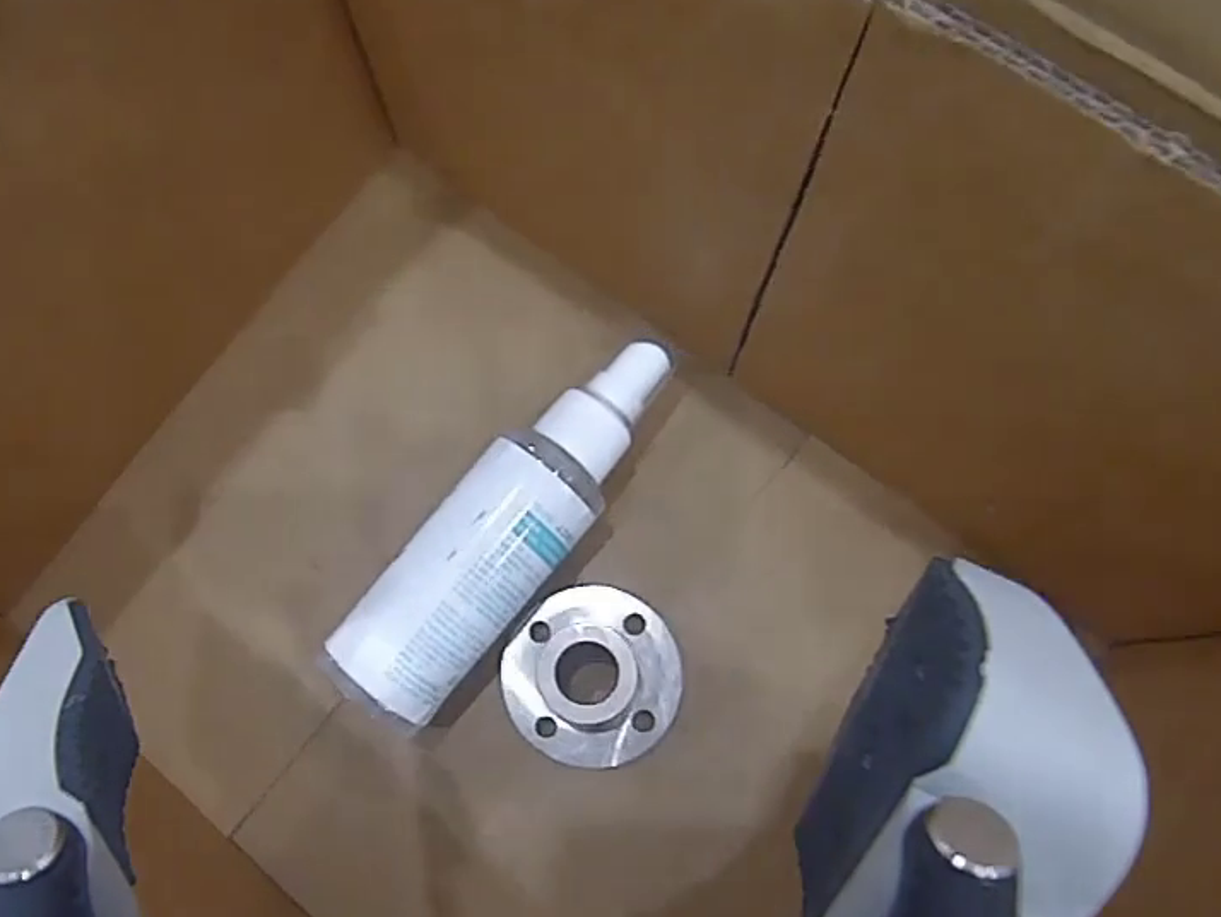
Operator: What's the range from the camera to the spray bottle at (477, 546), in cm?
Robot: Its depth is about 23.4 cm.
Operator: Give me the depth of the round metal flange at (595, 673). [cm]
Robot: I'd say 26.1 cm.
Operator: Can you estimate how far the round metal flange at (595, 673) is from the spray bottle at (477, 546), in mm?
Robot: They're about 60 mm apart.
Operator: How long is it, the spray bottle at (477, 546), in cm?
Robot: Estimated 13.5 cm.
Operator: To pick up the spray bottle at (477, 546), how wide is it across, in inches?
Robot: It measures about 1.5 in.
